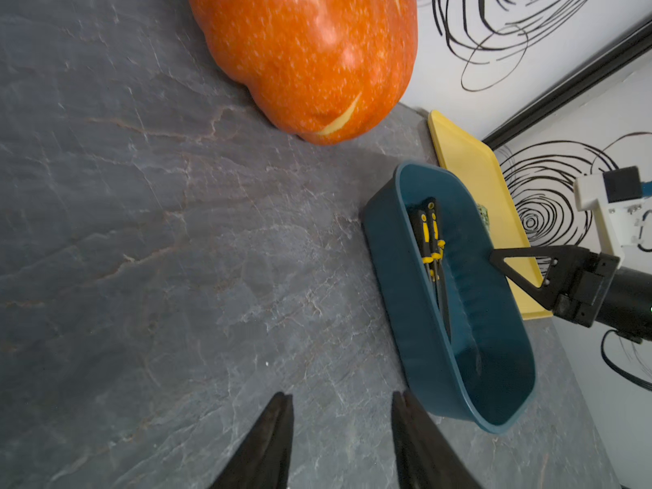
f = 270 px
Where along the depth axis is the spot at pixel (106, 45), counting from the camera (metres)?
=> Somewhere near 0.214 m.
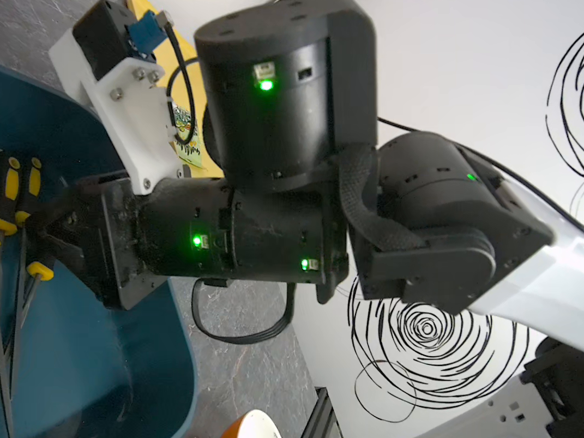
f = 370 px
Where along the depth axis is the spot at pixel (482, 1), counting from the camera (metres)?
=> Somewhere near 0.753 m.
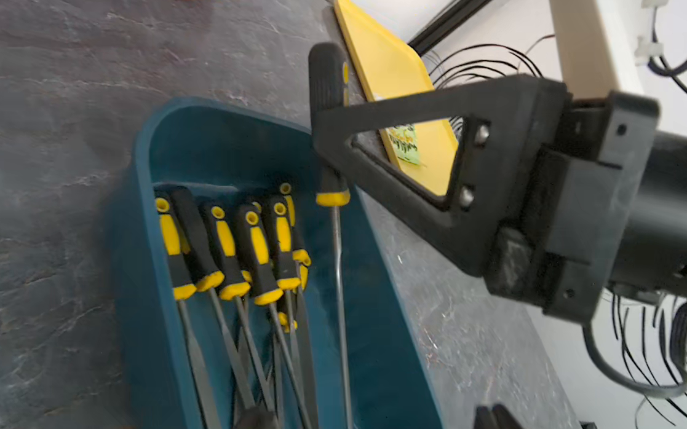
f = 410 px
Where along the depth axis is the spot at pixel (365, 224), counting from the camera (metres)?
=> Somewhere near 0.304 m.
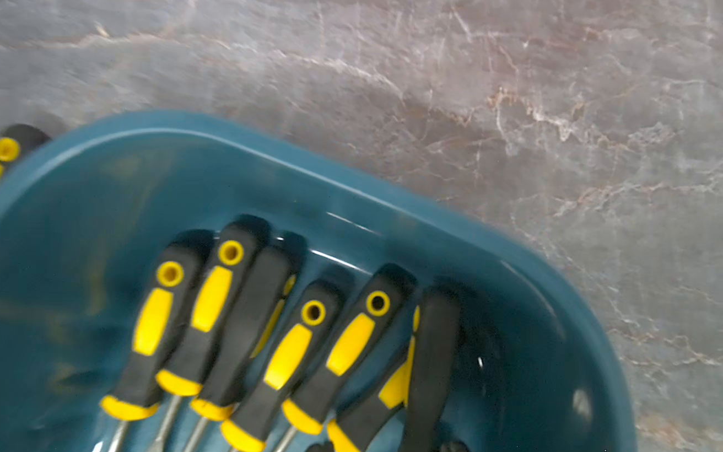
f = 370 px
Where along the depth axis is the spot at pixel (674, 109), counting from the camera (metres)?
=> Somewhere near 0.161 m.
